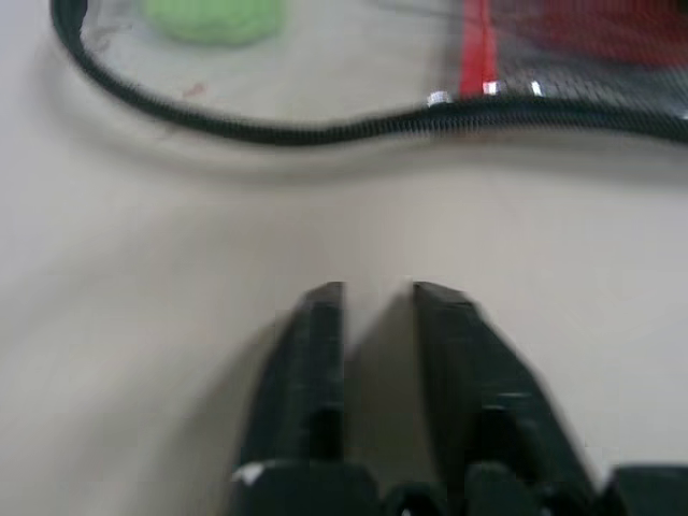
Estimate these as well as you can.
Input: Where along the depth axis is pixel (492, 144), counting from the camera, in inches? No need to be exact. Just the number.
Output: 5
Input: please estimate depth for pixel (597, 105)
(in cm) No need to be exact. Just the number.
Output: 11
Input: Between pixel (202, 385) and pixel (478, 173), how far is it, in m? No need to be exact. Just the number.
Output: 0.09
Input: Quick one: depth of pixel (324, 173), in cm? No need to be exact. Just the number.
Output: 12
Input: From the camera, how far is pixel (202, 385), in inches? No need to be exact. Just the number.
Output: 4
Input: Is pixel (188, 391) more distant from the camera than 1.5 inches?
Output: yes
